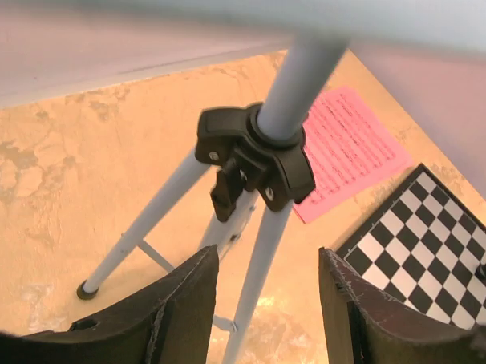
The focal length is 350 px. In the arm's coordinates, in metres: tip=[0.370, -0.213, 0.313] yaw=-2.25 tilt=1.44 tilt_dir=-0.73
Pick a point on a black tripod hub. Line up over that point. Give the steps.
Black tripod hub: pixel (257, 155)
Going straight down, the gripper lands at: (181, 356)
Offset right in the image ~ -0.011 m, after correcting for the viewing angle (in raw pixels, the point is right of the landing spot)
Offset up in the image ~ 0.036 m
Image right, in the arm's axes = (cos(yaw), sin(yaw)) = (cos(-2.25), sin(-2.25)) = (-0.628, -0.778)
Image up, in the arm's axes = (-sin(yaw), cos(yaw)) = (0.778, -0.628)
Move = offset right * image right + offset up * image up = -0.011 * (-0.628, -0.778) + 0.036 * (0.778, -0.628) = (0.035, -0.014) m
New position = tip + move = (0.370, -0.213) + (0.035, -0.014) = (0.405, -0.227) m
Distance to move = sqrt(0.035**2 + (-0.014)**2) = 0.038 m
Already lined up (within 0.02 m)? 0.038 >= 0.02, so no
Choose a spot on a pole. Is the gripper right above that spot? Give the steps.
Pole: pixel (301, 80)
Going straight down, the gripper lands at: (181, 356)
Offset right in the image ~ -0.006 m, after correcting for the viewing angle (in raw pixels, the point is right of the landing spot)
Offset up in the image ~ 0.047 m
Image right, in the arm's axes = (cos(yaw), sin(yaw)) = (cos(-2.25), sin(-2.25)) = (-0.628, -0.778)
Image up, in the arm's axes = (-sin(yaw), cos(yaw)) = (0.778, -0.628)
Move = offset right * image right + offset up * image up = -0.006 * (-0.628, -0.778) + 0.047 * (0.778, -0.628) = (0.040, -0.025) m
New position = tip + move = (0.370, -0.213) + (0.040, -0.025) = (0.410, -0.238) m
Distance to move = sqrt(0.040**2 + (-0.025)**2) = 0.047 m
Lined up (within 0.02 m)? 0.047 >= 0.02, so no
